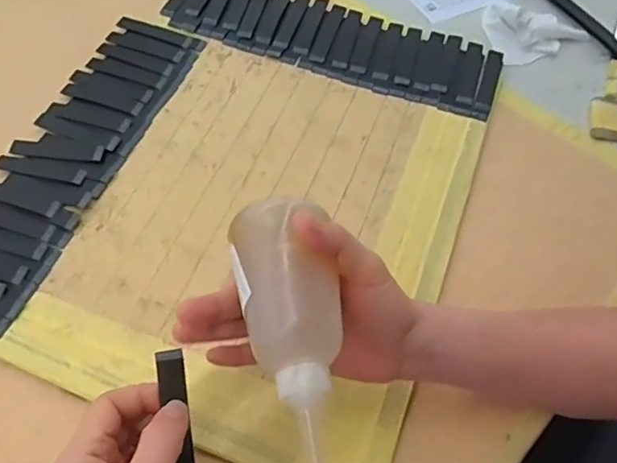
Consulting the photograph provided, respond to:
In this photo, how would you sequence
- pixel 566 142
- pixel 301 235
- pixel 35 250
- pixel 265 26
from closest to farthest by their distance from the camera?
pixel 301 235 < pixel 35 250 < pixel 566 142 < pixel 265 26

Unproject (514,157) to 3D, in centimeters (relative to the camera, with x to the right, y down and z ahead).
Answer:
(20.2, -7.3, 53.6)

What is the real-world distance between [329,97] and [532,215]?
234 mm

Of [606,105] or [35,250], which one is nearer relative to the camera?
[35,250]

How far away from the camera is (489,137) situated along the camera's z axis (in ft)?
1.795

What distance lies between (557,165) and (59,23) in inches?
21.73

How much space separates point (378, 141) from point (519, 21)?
0.234 meters

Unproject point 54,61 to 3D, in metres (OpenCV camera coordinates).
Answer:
(-0.273, -0.182, 0.572)

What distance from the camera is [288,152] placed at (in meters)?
0.531

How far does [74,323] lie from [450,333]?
29.3 centimetres

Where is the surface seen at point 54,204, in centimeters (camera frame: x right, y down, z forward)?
(-23.1, -2.4, 48.2)

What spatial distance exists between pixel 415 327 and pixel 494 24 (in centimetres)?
44.5

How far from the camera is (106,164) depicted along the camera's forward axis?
511 mm

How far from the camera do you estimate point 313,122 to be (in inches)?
21.71

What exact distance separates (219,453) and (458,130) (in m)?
0.378

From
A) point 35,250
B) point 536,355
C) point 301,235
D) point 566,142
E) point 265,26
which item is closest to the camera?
point 301,235

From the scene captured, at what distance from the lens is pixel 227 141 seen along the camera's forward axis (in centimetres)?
53.2

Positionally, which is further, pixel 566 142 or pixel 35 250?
pixel 566 142

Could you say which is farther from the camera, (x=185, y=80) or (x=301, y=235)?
(x=185, y=80)

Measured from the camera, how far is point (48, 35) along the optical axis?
23.06 inches

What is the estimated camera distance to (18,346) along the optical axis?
41.9cm

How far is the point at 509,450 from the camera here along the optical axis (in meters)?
0.389

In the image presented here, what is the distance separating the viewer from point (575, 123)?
1.844ft
